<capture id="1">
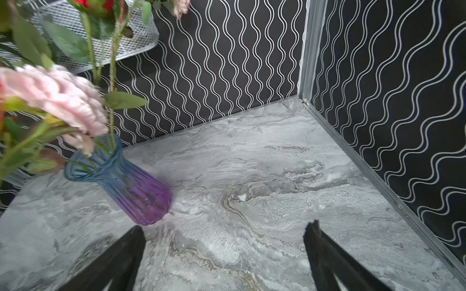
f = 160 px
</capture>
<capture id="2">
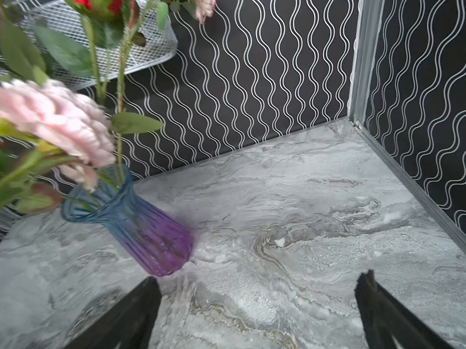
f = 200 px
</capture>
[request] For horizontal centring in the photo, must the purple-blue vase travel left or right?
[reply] right
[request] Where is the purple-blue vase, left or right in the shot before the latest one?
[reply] left
